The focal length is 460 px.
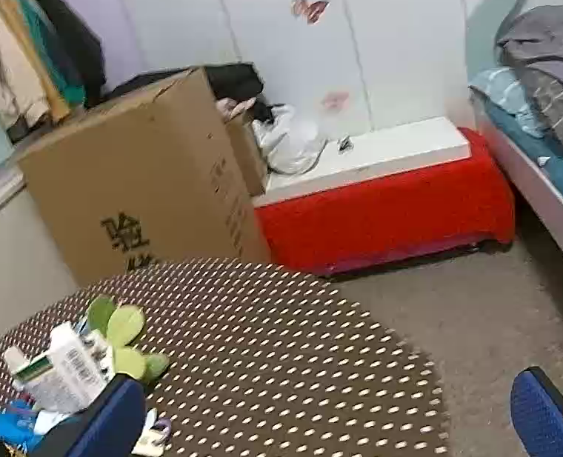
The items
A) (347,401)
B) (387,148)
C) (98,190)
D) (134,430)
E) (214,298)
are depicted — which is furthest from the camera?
(387,148)

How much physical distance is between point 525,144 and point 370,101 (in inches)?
24.24

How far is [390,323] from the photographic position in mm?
1320

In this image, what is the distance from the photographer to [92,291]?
515 millimetres

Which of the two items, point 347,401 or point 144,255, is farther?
point 144,255

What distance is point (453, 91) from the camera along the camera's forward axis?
1.506 metres

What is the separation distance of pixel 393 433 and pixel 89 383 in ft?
0.739

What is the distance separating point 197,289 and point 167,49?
1329 millimetres

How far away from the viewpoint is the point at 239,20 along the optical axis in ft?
4.815

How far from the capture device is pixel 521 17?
4.122 ft

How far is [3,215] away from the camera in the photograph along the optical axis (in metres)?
0.963

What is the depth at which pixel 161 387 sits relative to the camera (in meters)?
0.343

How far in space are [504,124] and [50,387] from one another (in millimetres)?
1354

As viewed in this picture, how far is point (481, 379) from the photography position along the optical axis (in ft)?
3.370

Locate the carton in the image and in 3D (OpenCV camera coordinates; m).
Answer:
[67, 371], at (-0.167, 0.107, 0.311)

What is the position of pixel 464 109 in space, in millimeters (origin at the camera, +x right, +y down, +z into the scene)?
(656, -442, 1531)

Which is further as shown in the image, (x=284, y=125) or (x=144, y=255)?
(x=284, y=125)

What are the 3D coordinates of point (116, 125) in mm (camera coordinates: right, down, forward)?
(-359, -222, 928)
